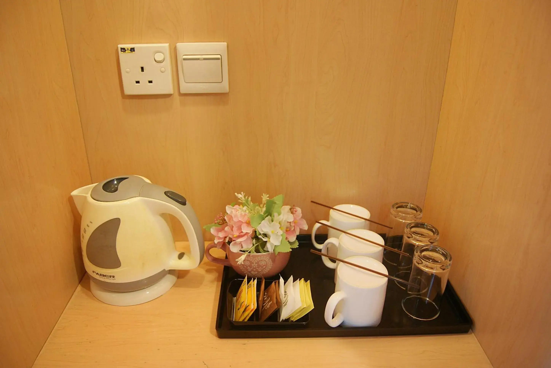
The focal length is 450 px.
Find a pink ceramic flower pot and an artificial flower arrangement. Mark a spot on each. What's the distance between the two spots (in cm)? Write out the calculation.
Pink ceramic flower pot: at (251, 262), depth ≈ 69.0 cm
Artificial flower arrangement: at (258, 225), depth ≈ 67.9 cm
Difference across the image ≈ 5.8 cm
Depth difference = 69.0 - 67.9 = 1.1 cm
Distance = √(difference across the image² + depth difference²) = √(5.8² + 1.1²) = 5.9 cm
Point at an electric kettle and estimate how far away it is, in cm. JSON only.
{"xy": [134, 239], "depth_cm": 65.3}
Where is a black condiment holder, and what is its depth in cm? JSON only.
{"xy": [257, 313], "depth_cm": 65.1}
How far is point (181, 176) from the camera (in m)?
0.79
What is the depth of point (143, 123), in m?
0.75
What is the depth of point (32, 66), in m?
0.61
